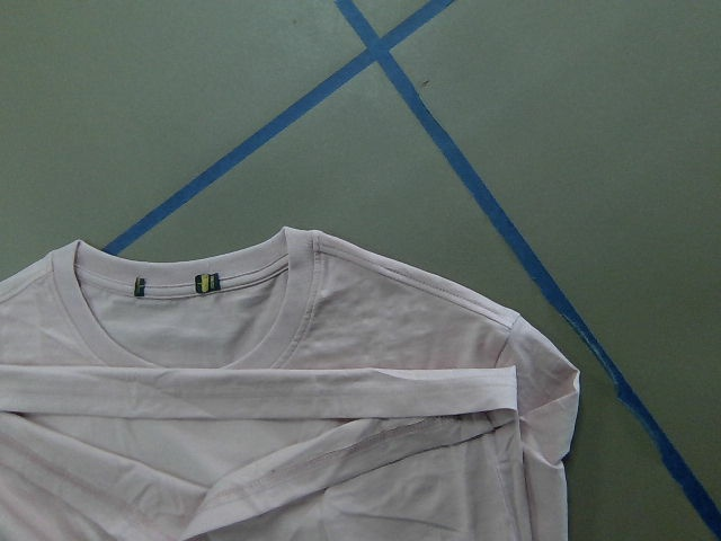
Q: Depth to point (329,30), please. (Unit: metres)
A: about 0.344 m
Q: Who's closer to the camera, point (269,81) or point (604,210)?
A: point (604,210)
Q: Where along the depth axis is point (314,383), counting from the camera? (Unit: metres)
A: about 0.327 m
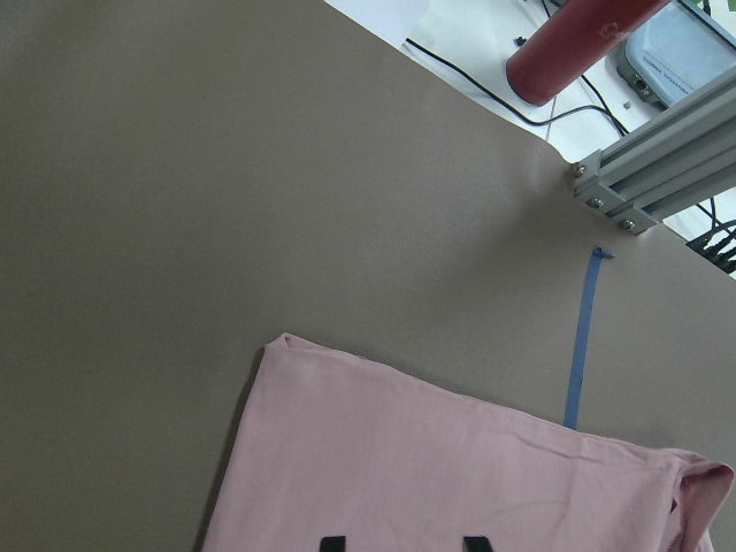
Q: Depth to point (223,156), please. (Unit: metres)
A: about 0.287 m
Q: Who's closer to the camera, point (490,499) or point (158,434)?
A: point (158,434)
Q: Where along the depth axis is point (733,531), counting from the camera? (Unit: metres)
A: about 0.363 m
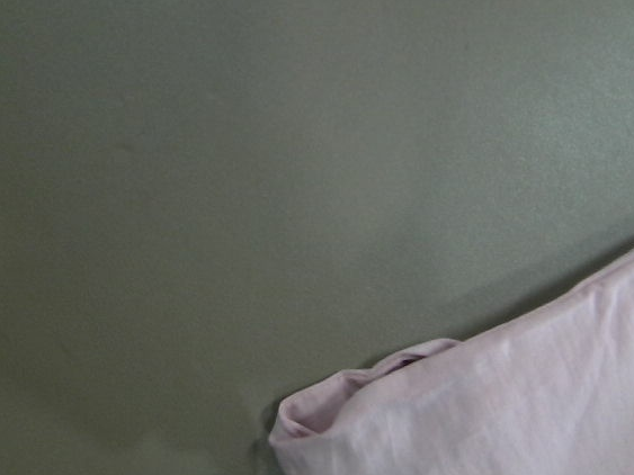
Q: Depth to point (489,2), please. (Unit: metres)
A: about 0.191 m
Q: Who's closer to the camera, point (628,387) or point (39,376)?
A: point (39,376)
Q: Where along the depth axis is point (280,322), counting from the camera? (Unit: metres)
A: about 0.174 m
